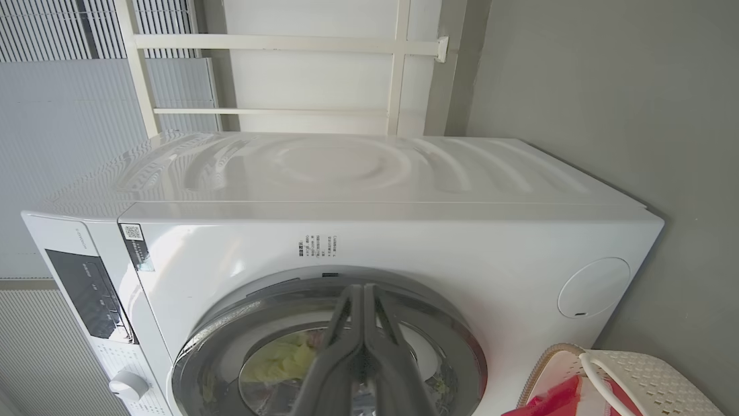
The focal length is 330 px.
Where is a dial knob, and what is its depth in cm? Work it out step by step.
Pixel: (127, 385)
Opposite edges: (115, 375), (140, 397)
Span in the image = √((140 − 115)² + (397 − 375)²) = 33 px
Physical span ≈ 5.0 cm
Depth = focal length × physical span ÷ span in the image = 330 × 5.0 ÷ 33 = 50.0 cm
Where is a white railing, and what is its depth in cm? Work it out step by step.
Pixel: (396, 46)
Opposite edges: (130, 68), (403, 68)
Span in the image = 403 − 130 = 273 px
Physical span ≈ 75.7 cm
Depth = focal length × physical span ÷ span in the image = 330 × 75.7 ÷ 273 = 91.5 cm
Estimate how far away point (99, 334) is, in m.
0.44
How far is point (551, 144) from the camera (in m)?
0.64
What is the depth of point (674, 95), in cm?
39.6
